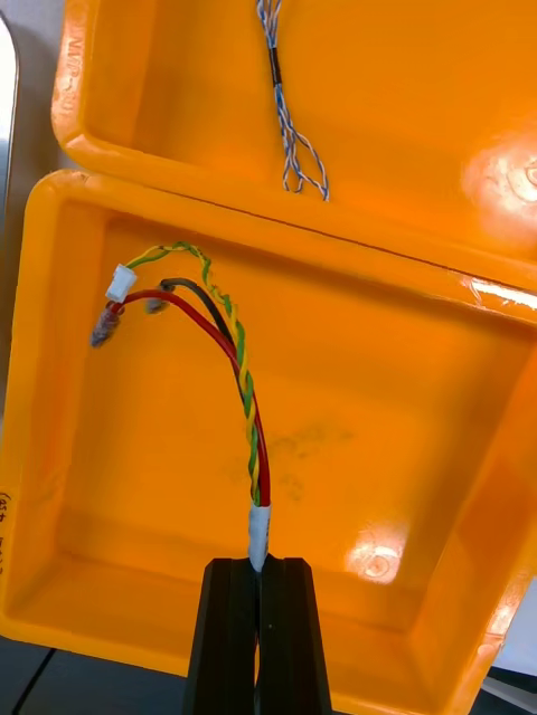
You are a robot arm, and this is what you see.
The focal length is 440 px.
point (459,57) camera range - 261 mm.
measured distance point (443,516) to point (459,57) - 313 mm.
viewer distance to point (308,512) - 339 mm.
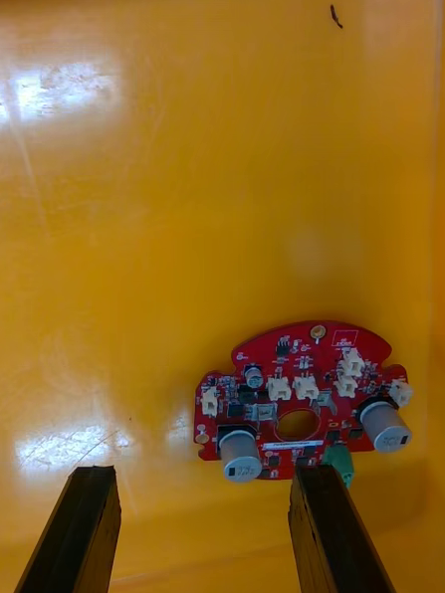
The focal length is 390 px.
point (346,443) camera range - 183 mm.
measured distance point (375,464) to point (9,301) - 185 mm.
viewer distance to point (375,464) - 198 mm.
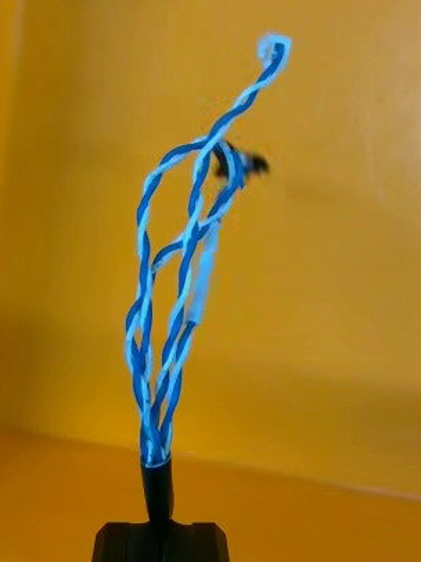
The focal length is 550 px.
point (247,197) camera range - 203 mm.
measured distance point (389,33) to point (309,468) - 172 mm.
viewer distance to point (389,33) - 192 mm.
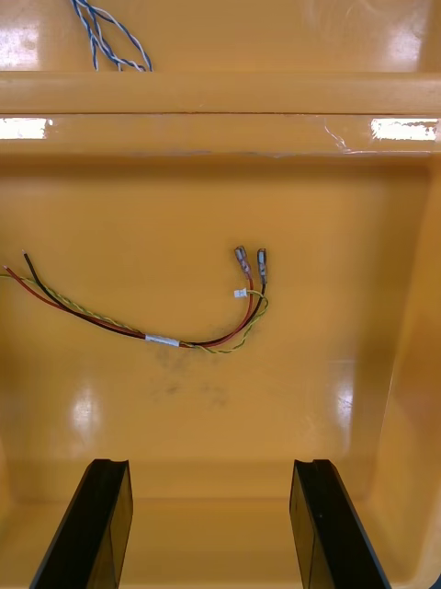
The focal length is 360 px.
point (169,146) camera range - 152 mm.
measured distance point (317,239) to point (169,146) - 120 mm.
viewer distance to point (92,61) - 195 mm.
